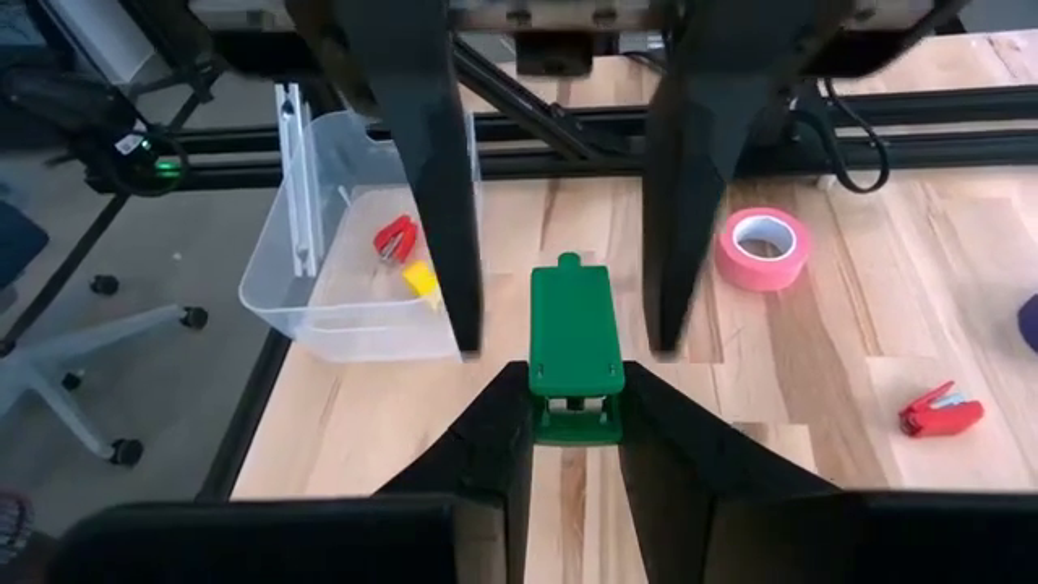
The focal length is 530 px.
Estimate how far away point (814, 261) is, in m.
0.39
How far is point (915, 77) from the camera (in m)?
0.48
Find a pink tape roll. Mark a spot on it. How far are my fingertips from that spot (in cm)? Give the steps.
Where the fingertips would meet: pixel (580, 384), depth ≈ 10.9 cm
Pink tape roll: pixel (763, 274), depth ≈ 36.3 cm
Ahead = object depth - fingertip depth = 36.3 - 10.9 = 25.4 cm
Right of the fingertips ≈ 15.1 cm
Down from the fingertips ≈ -3.2 cm
Straight-line distance = √(ahead² + right² + down²) = √(25.4² + 15.1² + (-3.2)²) = 29.7 cm
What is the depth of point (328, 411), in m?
0.36
